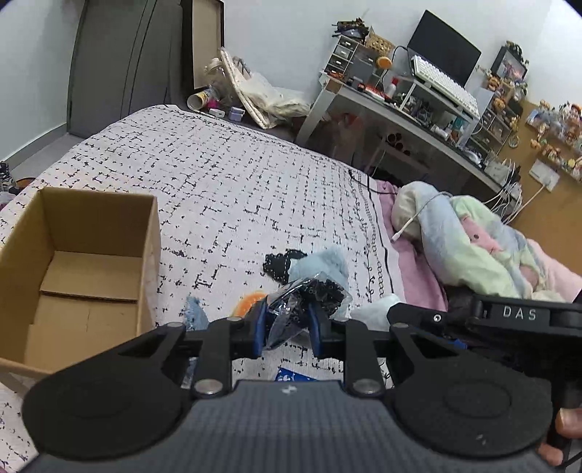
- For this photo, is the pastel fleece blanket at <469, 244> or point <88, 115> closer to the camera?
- The pastel fleece blanket at <469, 244>.
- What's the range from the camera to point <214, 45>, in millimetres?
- 861 mm.
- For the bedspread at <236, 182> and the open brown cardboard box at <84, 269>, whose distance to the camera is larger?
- The bedspread.
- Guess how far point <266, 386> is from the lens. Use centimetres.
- 6 cm.
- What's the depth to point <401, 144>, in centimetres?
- 104 cm.
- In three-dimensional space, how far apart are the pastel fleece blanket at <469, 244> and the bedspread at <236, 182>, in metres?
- 0.46 m.
